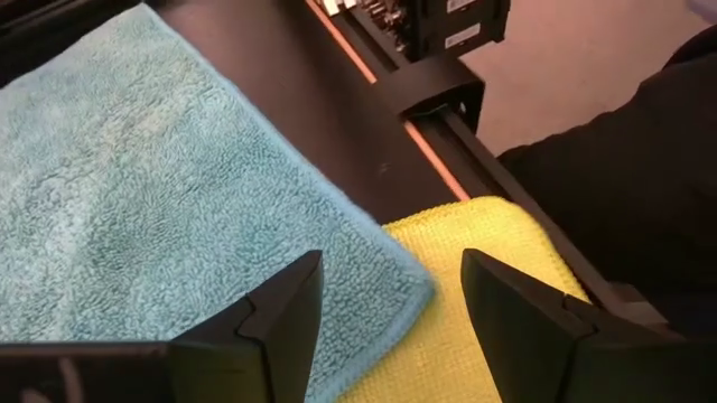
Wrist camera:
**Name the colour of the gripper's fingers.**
Black

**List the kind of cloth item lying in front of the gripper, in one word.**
Towels

**Nearer to camera: pixel (570, 26), or pixel (277, 336)?**
Pixel (277, 336).

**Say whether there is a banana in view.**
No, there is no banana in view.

**Say whether pixel (667, 156) sits closer to the lens than the point near (440, 345) does.**
Nope.

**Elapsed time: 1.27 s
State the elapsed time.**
1.27 s

